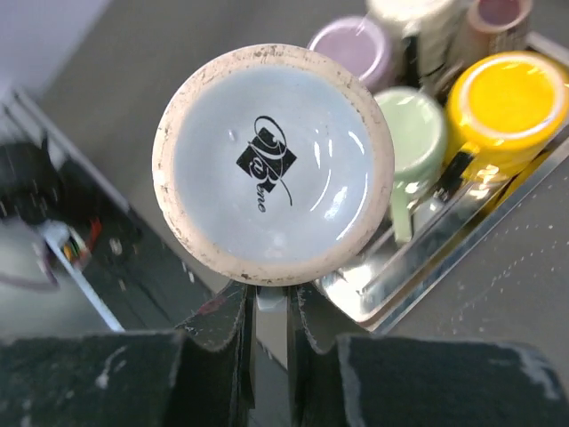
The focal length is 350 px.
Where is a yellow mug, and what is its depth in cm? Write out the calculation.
Location: (508, 101)
Opposite edges: (497, 181), (515, 51)
Size in the image = sqrt((515 - 497)^2 + (181 - 51)^2) = 131 px
Actual size ≈ 10.9 cm
Depth = focal length * actual size / size in the image = 350 * 10.9 / 131 = 29.1 cm
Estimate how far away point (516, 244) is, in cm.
32.0
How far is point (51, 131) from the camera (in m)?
0.558
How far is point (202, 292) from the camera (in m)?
0.412
